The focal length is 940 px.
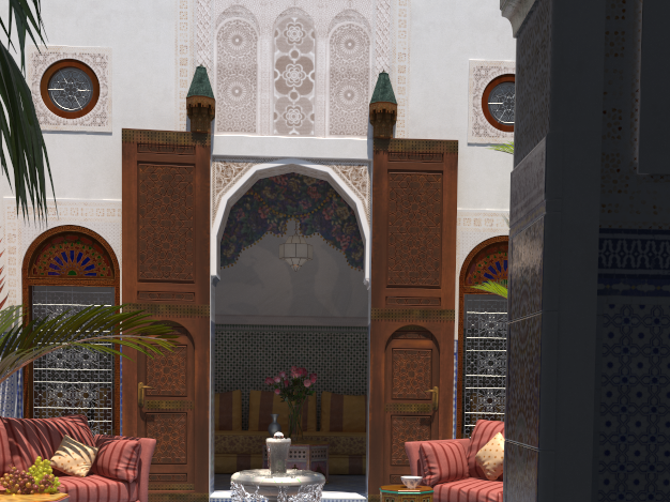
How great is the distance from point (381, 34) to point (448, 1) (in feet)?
1.67

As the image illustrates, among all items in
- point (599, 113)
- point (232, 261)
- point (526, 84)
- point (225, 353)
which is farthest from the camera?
point (225, 353)

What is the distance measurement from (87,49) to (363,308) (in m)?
3.38

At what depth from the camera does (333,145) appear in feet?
21.6

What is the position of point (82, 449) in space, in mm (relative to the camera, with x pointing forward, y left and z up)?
(5351, 1458, -1131)

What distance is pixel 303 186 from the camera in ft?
22.4

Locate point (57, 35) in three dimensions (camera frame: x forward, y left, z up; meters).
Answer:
(6.66, 1.82, 1.38)

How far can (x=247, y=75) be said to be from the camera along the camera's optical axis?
665 centimetres

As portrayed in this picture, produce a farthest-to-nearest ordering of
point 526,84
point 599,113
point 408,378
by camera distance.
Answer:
point 408,378 → point 526,84 → point 599,113

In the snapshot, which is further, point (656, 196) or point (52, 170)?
point (52, 170)

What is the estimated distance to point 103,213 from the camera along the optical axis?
650 cm

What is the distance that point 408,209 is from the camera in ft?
21.3

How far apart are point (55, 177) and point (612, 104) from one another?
5228 mm

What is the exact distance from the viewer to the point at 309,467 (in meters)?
7.05

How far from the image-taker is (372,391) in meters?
6.31

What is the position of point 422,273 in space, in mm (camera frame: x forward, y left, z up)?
(6436, -591, -154)

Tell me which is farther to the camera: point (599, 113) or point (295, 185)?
point (295, 185)

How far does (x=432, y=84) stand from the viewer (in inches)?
263

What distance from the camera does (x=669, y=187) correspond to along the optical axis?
1868 mm

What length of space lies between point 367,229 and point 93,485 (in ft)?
8.37

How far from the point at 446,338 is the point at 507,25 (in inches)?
85.0

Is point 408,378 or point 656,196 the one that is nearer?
point 656,196

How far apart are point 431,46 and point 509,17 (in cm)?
492
